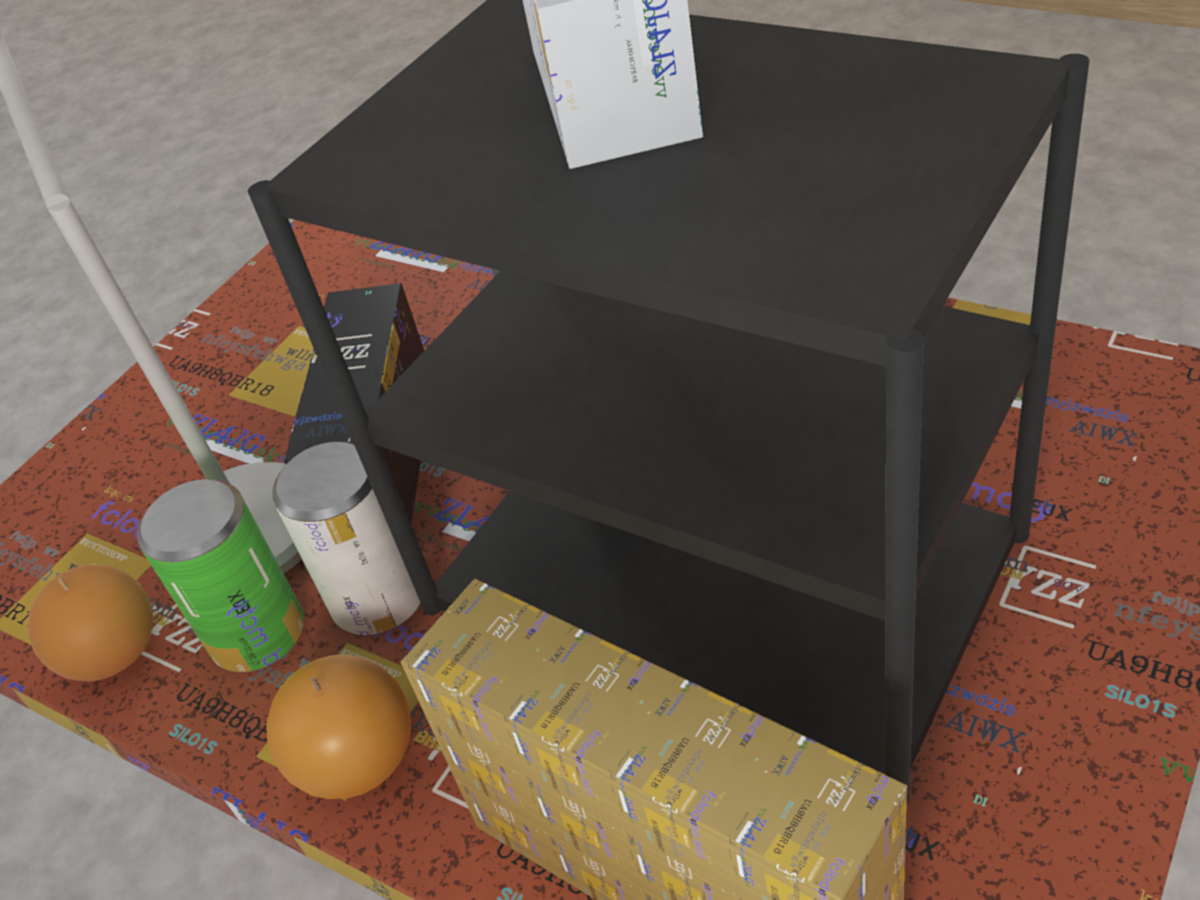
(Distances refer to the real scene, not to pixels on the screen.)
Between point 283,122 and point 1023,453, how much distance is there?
2776mm

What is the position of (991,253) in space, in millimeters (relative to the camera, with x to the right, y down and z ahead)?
(740, -371, 2352)

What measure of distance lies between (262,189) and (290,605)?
0.31 metres

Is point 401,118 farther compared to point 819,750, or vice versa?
point 401,118

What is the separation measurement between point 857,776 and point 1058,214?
0.30m

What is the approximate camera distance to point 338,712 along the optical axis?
0.69 metres

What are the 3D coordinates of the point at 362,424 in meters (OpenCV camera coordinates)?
(-0.134, -0.014, 0.703)

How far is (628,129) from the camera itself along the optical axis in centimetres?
55.8

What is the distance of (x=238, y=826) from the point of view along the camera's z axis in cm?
173.4

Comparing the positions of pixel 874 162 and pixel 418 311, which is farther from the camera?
pixel 418 311

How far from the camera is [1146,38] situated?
2796mm

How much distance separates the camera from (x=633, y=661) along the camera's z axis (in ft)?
1.88

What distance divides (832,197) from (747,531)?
0.17 meters

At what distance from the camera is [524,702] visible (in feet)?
1.86

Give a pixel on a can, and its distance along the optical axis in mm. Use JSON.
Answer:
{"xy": [344, 539], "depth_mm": 751}

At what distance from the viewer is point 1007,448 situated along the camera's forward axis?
0.85m

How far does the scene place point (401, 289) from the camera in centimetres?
92.8

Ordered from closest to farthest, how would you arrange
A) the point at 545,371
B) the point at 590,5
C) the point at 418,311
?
the point at 590,5 → the point at 545,371 → the point at 418,311
